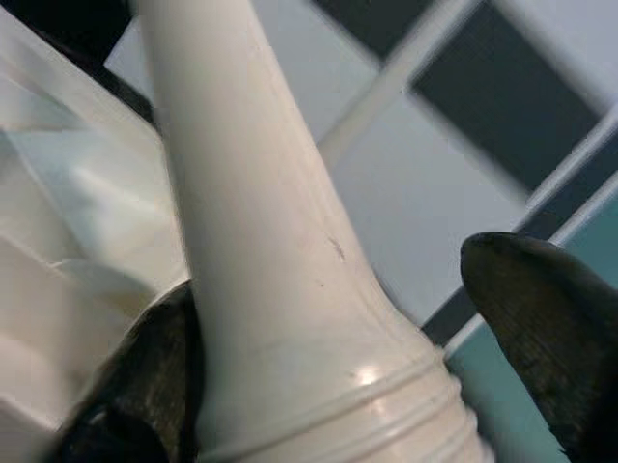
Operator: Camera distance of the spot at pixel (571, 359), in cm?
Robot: 6.4 cm
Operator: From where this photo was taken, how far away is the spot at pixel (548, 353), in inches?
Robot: 2.7 in
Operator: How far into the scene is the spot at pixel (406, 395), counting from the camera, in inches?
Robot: 2.4 in
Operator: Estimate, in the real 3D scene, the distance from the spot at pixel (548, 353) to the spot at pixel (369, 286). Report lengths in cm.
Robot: 3.3 cm
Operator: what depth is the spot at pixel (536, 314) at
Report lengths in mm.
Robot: 71 mm
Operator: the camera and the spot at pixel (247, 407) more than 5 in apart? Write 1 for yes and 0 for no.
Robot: 0
